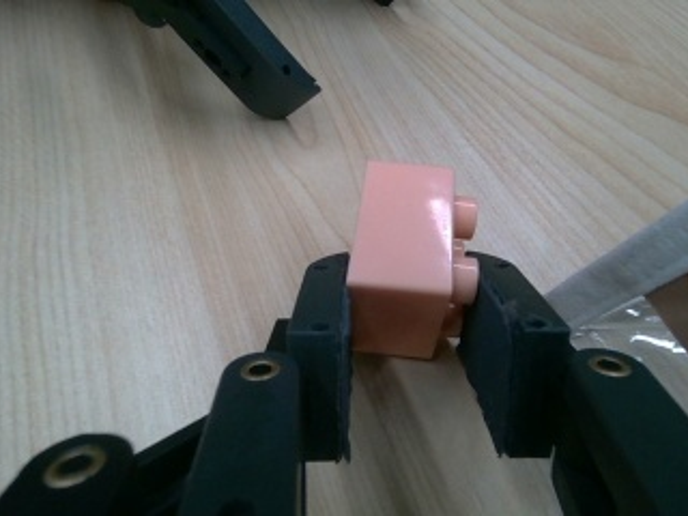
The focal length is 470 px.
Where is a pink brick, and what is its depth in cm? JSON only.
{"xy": [407, 252], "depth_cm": 8.4}
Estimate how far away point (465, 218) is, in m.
0.091
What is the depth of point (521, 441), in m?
0.073
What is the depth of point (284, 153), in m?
0.147
